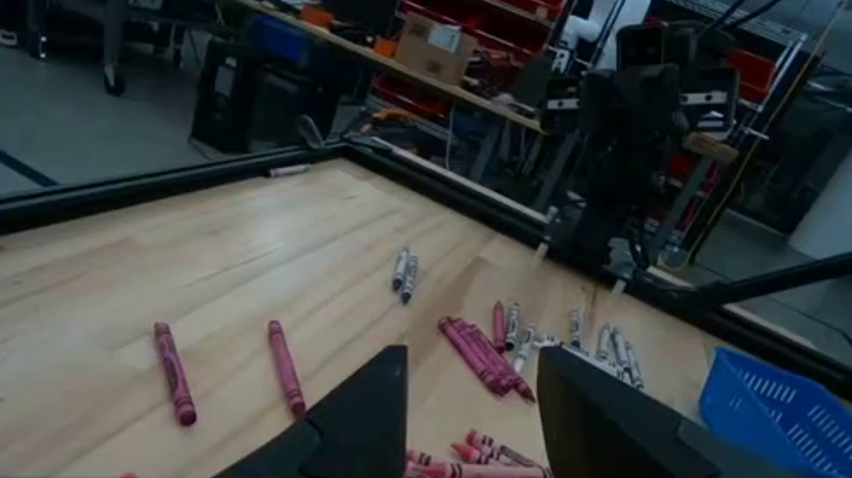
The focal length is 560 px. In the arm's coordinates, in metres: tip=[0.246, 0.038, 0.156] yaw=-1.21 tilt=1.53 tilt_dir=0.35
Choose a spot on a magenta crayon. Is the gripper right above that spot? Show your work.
Magenta crayon: at (163, 333)
Spot straight below the gripper: below the image
Gap right in the image ~ -0.121 m
Gap up in the image ~ 0.202 m
Image right, in the arm's axes = (cos(yaw), sin(yaw)) = (cos(-1.21), sin(-1.21)) = (0.353, -0.936)
Image up, in the arm's axes = (-sin(yaw), cos(yaw)) = (0.936, 0.353)
Move = gap right * image right + gap up * image up = -0.121 * (0.353, -0.936) + 0.202 * (0.936, 0.353) = (0.146, 0.185) m
New position = tip + move = (0.246, 0.038) + (0.146, 0.185) = (0.392, 0.223) m
Length of the move = sqrt(0.146**2 + 0.185**2) = 0.236 m
Lined up (within 0.02 m)? 0.236 >= 0.02, so no
